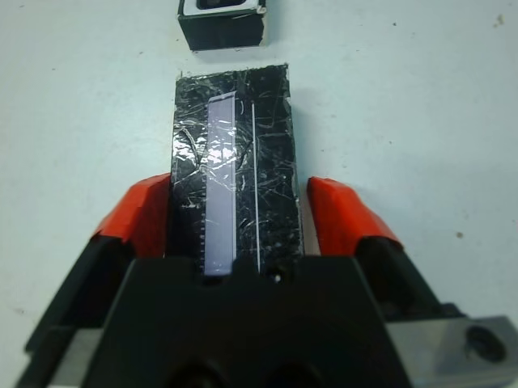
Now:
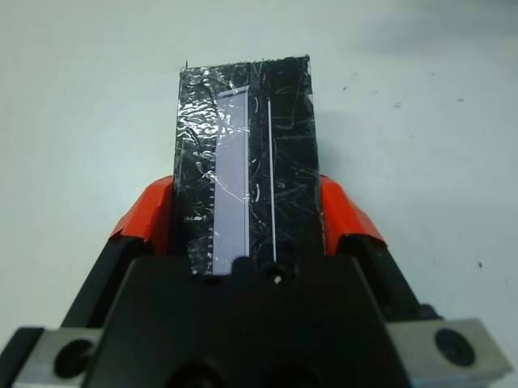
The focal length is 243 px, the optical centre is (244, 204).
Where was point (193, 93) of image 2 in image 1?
moved
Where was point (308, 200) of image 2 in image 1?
moved
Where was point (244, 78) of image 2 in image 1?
moved
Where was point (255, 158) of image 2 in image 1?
moved
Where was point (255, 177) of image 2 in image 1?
moved
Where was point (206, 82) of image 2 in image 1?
moved
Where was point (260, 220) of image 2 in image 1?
moved
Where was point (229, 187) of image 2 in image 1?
moved
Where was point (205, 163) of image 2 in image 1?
moved
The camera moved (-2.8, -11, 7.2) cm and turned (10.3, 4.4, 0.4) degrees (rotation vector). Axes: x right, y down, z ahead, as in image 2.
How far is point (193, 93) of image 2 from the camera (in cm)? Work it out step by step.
In image 1: it moved, so can't triangulate
Depth ≈ 12.1 cm
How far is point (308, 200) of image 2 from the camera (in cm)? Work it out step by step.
In image 1: it moved, so can't triangulate
Depth ≈ 10.0 cm
